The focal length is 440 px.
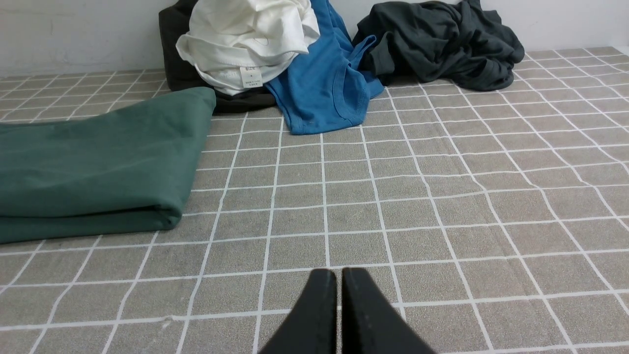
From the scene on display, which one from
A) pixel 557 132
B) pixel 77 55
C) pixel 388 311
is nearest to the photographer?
pixel 388 311

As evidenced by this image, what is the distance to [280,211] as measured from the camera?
398 millimetres

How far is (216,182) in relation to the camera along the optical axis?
0.445m

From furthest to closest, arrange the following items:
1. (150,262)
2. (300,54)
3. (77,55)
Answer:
(77,55) > (300,54) > (150,262)

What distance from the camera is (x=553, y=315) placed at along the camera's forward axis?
29.0 centimetres

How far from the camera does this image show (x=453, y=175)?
0.435 m

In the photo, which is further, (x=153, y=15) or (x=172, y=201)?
(x=153, y=15)

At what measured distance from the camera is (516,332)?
0.281 metres

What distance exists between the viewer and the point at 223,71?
0.575 meters

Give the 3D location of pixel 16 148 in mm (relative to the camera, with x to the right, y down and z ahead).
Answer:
(-320, -38, 465)

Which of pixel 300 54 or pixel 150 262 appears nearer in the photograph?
pixel 150 262

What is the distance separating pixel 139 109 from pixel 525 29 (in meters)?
0.587

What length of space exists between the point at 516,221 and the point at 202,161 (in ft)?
1.038

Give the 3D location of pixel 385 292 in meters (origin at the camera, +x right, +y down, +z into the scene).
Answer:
(0.043, 0.075, 0.312)

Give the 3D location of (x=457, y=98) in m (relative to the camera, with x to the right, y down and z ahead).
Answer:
(0.177, -0.115, 0.591)

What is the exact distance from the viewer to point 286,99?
1.912ft

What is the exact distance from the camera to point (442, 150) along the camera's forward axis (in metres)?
0.476

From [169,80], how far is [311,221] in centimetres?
39.0

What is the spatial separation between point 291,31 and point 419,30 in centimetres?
17.9

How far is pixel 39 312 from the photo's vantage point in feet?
1.025

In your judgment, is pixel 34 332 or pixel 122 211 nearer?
pixel 34 332

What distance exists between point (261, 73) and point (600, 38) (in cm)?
55.2

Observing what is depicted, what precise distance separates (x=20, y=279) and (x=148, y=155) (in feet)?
0.478
